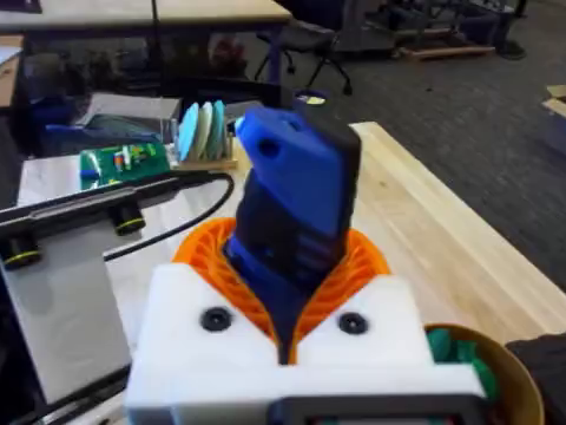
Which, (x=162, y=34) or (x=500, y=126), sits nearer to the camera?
(x=162, y=34)

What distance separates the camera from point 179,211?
29.01 inches

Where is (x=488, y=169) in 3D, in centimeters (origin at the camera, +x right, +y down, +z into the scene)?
(133.1, -28.0, 280.3)

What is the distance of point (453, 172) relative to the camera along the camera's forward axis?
2746 millimetres

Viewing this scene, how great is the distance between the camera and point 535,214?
2.453 metres

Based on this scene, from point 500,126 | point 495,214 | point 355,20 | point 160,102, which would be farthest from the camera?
point 355,20

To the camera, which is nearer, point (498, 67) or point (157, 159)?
point (157, 159)

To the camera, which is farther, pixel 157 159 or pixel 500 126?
pixel 500 126

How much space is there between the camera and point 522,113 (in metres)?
3.538

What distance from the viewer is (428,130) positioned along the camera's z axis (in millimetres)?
3182

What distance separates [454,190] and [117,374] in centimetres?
257.8

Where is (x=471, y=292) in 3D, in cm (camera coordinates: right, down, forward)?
(27.7, 11.7, 64.0)

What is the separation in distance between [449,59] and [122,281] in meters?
4.702

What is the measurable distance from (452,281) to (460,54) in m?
4.675

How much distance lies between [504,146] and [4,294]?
130.85 inches

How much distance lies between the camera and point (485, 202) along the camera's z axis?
251.5cm

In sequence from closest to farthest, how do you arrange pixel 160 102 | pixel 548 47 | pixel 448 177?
pixel 160 102 → pixel 448 177 → pixel 548 47

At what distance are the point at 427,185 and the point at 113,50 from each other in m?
2.816

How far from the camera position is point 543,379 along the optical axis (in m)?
0.463

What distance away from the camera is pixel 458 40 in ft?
15.700

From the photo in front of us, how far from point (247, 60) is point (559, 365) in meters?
3.496

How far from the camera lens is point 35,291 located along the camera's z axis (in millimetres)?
257

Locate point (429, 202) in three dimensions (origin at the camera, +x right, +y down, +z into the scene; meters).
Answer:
(0.276, -0.019, 0.814)
